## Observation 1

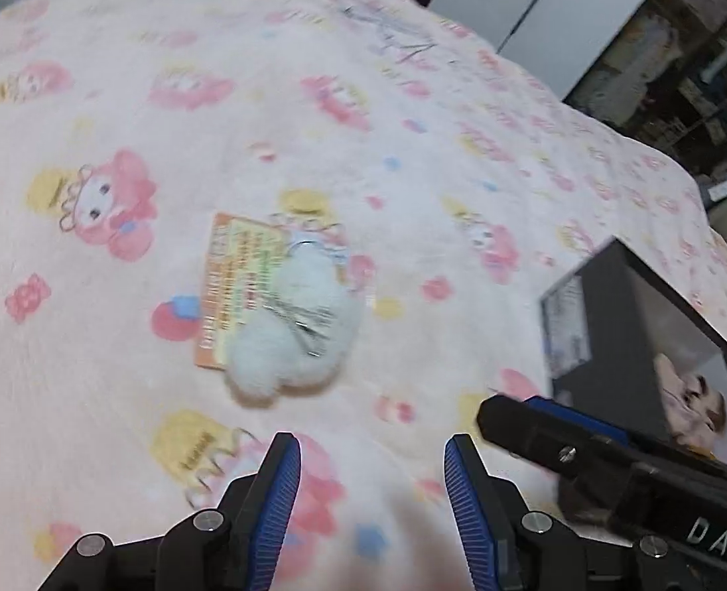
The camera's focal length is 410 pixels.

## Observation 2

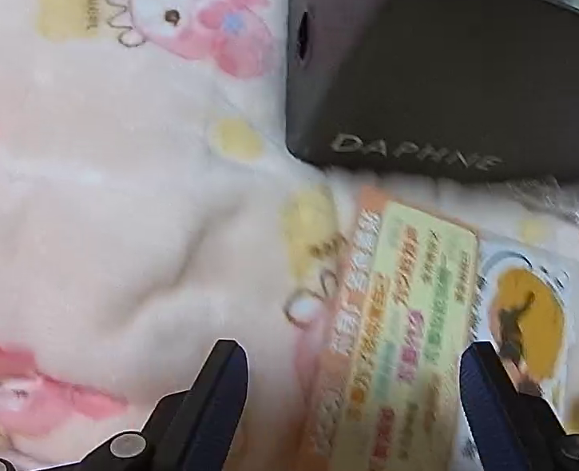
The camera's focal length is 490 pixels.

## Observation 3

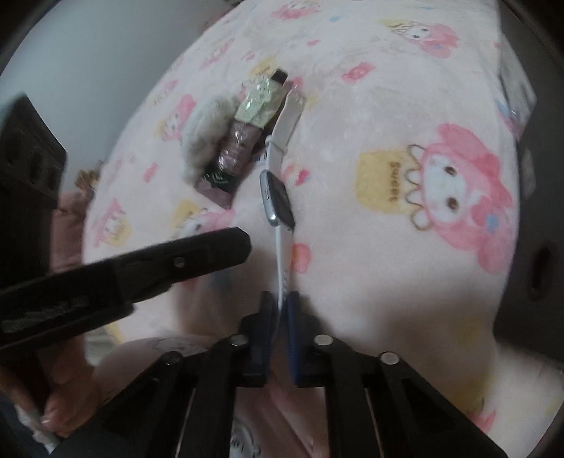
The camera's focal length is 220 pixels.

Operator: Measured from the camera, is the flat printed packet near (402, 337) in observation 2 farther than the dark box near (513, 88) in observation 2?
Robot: Yes
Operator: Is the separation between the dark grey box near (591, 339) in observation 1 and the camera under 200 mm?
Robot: No
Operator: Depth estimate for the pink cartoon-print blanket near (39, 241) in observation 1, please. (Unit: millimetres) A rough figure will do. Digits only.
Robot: 197
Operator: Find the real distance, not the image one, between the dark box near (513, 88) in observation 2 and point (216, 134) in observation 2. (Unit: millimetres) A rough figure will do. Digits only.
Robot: 104
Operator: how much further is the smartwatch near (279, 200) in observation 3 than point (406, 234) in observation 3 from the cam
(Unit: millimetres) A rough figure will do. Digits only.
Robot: 39
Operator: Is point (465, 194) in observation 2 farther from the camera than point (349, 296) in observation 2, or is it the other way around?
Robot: point (465, 194) in observation 2
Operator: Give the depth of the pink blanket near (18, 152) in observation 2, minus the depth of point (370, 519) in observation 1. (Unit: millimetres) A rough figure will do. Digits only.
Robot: -40
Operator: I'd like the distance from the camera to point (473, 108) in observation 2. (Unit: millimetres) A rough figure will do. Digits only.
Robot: 150
